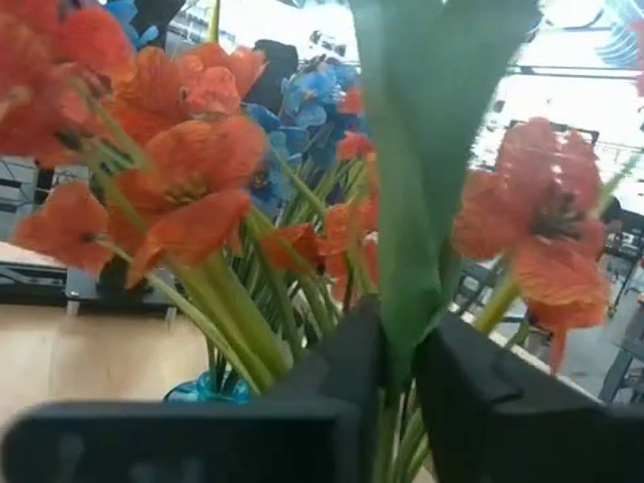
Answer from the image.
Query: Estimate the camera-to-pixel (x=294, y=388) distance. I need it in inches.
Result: 2.4
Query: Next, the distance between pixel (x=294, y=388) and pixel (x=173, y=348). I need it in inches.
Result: 18.7
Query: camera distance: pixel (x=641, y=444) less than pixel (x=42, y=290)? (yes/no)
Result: yes
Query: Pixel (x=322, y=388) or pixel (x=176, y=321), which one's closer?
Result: pixel (x=322, y=388)
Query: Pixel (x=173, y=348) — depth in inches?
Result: 19.6
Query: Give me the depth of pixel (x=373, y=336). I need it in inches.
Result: 3.1
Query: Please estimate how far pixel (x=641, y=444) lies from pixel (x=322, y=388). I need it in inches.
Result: 1.5
